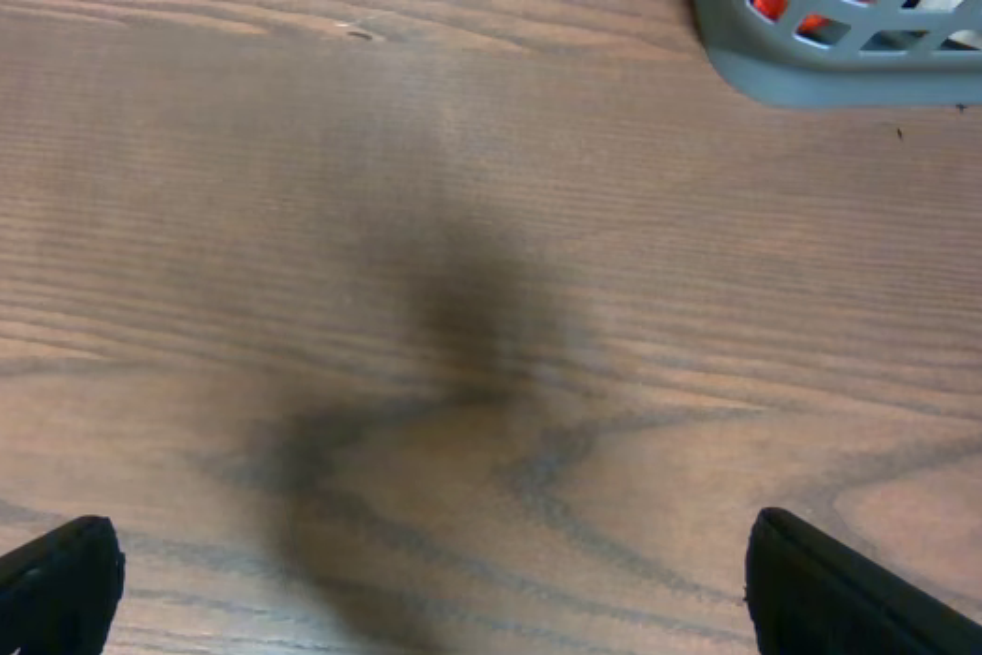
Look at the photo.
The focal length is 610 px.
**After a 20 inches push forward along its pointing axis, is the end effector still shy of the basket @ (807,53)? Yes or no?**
No.

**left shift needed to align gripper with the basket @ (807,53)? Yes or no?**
No.

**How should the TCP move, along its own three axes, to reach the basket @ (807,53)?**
Right: 7.1 inches, up: 2.7 inches, forward: 9.0 inches.

